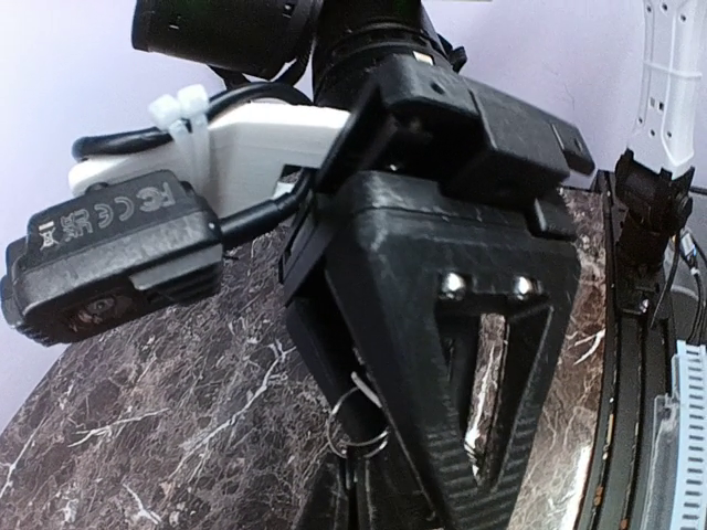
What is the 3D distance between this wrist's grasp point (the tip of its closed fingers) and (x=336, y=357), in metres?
0.03

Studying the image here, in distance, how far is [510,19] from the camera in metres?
0.44

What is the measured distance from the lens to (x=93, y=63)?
479 millimetres

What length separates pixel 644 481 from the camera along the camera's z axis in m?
0.21

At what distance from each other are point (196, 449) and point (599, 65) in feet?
2.36

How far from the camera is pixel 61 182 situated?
488 millimetres

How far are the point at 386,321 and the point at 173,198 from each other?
0.05 m

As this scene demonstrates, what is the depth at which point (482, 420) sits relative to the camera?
0.30 m

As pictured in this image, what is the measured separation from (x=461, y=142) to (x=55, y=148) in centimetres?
64.4

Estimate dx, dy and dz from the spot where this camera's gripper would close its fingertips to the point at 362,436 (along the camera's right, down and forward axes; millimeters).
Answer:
(3, -6, 7)

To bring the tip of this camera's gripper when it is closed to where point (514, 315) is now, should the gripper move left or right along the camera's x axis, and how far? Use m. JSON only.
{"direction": "right", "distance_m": 0.042}

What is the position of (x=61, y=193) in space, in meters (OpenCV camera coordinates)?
(-0.462, -0.119, 0.491)

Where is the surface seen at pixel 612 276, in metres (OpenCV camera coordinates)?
(0.320, 0.012, 0.376)

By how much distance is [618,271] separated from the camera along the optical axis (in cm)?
36.8

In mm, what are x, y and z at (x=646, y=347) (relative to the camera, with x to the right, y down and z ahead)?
(311, 83, 298)

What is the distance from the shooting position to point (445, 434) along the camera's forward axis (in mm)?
72

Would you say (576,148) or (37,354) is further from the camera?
(37,354)

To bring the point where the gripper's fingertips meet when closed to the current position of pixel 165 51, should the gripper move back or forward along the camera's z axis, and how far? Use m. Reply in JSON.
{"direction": "forward", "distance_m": 0.019}

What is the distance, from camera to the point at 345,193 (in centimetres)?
7.8

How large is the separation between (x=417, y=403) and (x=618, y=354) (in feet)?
1.18

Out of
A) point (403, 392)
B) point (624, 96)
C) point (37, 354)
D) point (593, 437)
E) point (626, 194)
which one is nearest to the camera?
point (403, 392)

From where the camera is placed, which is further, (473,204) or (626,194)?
(626,194)

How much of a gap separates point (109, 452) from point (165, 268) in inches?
16.62

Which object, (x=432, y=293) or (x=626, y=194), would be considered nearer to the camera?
(x=432, y=293)

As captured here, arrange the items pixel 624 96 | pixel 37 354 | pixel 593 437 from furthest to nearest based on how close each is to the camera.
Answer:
pixel 37 354
pixel 624 96
pixel 593 437

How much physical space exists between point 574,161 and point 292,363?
0.36 m

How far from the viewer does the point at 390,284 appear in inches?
2.75
